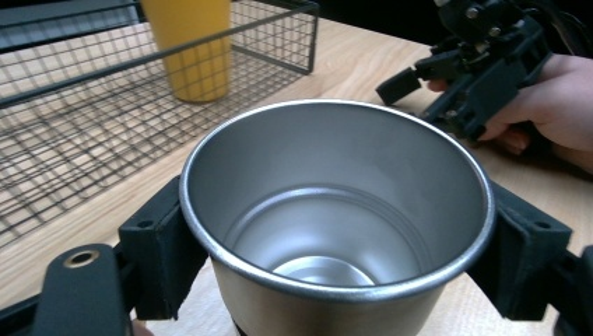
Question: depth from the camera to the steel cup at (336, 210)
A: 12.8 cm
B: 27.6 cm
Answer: A

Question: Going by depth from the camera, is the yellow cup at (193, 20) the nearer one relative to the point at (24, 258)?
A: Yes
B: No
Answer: B

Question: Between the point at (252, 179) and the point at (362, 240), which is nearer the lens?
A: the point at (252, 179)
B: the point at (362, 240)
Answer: A

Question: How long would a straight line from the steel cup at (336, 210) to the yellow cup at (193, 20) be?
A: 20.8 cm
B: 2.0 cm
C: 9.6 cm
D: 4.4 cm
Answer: A

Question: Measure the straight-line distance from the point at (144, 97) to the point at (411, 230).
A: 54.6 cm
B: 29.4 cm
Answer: B

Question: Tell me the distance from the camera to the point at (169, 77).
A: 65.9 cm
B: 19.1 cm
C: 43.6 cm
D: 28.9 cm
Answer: D

